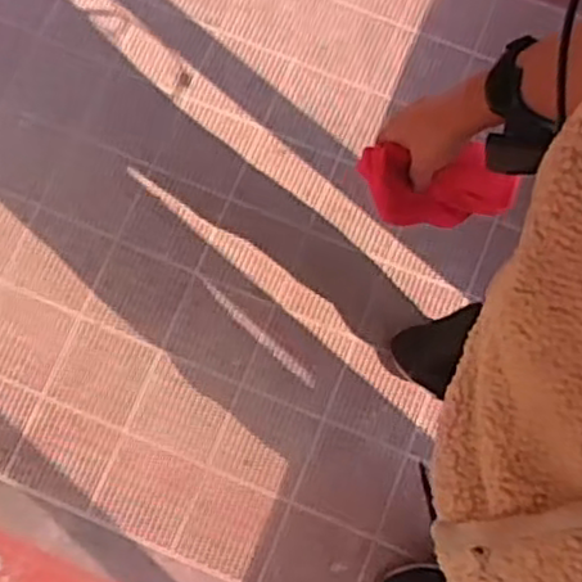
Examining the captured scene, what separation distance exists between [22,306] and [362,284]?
0.623 meters

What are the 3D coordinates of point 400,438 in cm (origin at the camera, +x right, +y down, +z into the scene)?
(19.4, 26.1, 155.6)

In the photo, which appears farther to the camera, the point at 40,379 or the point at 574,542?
the point at 40,379

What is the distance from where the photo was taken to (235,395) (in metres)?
1.553

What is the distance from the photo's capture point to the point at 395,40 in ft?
5.515

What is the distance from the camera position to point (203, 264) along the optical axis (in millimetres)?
1582

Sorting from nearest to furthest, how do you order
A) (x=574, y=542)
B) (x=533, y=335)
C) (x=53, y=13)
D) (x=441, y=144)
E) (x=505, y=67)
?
(x=574, y=542) → (x=533, y=335) → (x=505, y=67) → (x=441, y=144) → (x=53, y=13)

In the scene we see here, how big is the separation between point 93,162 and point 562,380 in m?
1.400

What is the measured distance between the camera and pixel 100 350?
5.129 ft

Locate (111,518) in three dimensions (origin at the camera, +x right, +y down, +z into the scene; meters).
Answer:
(-0.310, 0.389, 1.510)

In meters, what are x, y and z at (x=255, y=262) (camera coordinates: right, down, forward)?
(-0.066, -0.053, 1.583)

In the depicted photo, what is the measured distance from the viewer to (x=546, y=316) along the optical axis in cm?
33.2

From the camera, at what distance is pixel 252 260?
1583mm

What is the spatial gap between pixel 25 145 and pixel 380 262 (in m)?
0.710

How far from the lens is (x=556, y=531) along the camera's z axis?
29.9cm

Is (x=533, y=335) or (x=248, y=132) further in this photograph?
(x=248, y=132)

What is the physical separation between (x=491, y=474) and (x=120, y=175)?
4.321ft

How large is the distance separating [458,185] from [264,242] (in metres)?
0.807

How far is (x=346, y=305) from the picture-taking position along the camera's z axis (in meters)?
1.577

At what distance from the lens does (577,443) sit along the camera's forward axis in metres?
0.308

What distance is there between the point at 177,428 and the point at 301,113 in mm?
633

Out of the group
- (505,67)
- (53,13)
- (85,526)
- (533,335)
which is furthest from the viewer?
(53,13)
